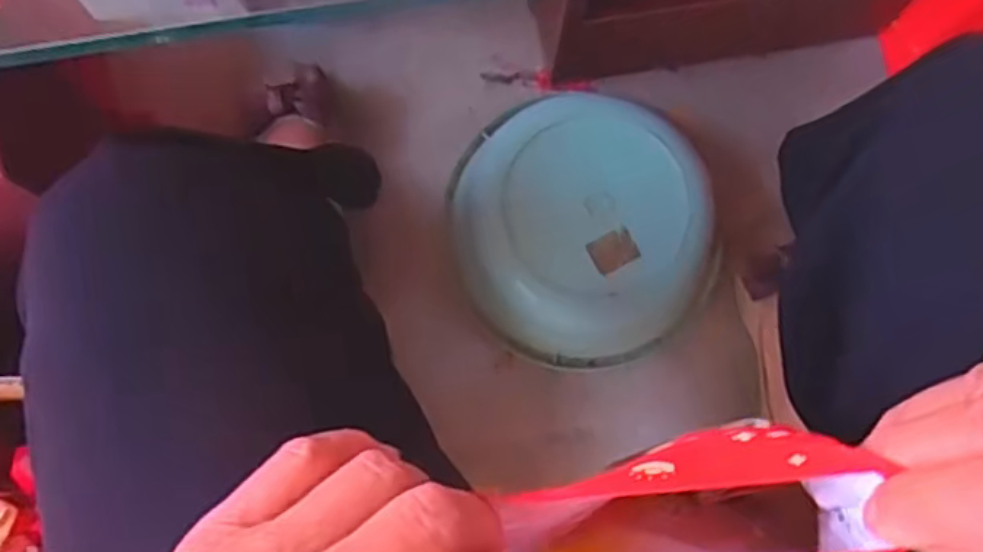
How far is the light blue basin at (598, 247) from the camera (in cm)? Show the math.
Edge pixels: (583, 91), (583, 369)
Real size ≈ 23.3 cm
Size in the image = 369 − 91 = 278 px
Focal length ≈ 830 px
Depth = focal length × real size ÷ size in the image = 830 × 23.3 ÷ 278 = 69.6 cm
